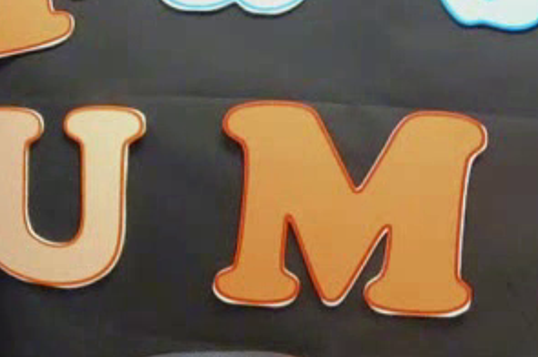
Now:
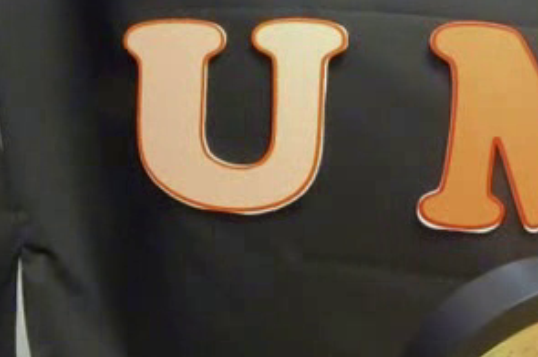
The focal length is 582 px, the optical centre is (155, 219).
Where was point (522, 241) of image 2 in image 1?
[319, 314]
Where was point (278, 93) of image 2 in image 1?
[85, 177]
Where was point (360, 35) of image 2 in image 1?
[159, 119]
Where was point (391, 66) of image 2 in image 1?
[189, 148]
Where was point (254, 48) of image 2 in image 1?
[66, 134]
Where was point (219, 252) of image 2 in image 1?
[45, 321]
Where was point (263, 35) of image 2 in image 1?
[73, 122]
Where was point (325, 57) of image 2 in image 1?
[125, 142]
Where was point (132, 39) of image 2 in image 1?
out of view
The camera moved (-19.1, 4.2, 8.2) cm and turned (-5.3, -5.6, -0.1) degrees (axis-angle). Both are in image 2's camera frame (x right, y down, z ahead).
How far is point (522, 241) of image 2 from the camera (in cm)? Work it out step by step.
Same point in image 1: (319, 314)
Lens distortion: too large to triangulate
Estimated depth ≈ 67.8 cm
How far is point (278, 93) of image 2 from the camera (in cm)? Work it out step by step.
Same point in image 1: (85, 177)
Lens distortion: too large to triangulate
Estimated depth ≈ 79.7 cm
